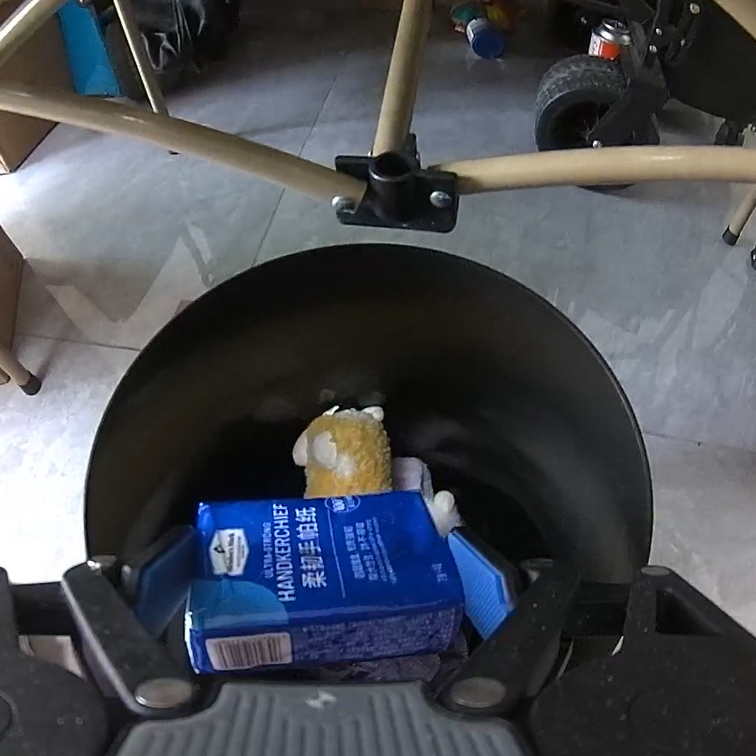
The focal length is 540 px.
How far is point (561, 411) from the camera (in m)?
0.236
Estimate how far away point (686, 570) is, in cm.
39.8
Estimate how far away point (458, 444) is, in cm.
35.4
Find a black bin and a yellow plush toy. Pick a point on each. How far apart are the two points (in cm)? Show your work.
Black bin: pixel (595, 395), depth ≈ 20.5 cm
Yellow plush toy: pixel (347, 453), depth ≈ 32.9 cm
Offset across the image ≈ 10.5 cm
Depth offset = 32.9 - 20.5 = 12.4 cm
Total distance = √(offset across the image² + depth offset²) = √(10.5² + 12.4²) = 16.2 cm
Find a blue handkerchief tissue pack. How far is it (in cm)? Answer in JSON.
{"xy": [329, 582], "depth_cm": 12.0}
